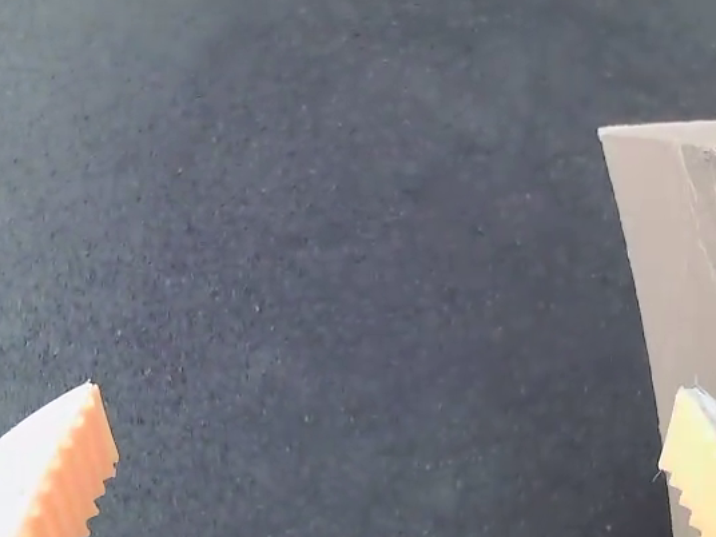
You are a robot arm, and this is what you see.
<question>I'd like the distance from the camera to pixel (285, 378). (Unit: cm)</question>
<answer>about 27.7 cm</answer>
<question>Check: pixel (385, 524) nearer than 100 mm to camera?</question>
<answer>no</answer>
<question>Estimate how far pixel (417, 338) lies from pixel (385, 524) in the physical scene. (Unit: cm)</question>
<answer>about 7.4 cm</answer>
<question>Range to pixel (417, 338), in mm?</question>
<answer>about 285 mm</answer>
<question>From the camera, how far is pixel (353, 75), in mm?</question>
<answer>about 340 mm</answer>
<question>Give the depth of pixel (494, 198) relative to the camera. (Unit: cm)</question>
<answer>about 31.2 cm</answer>
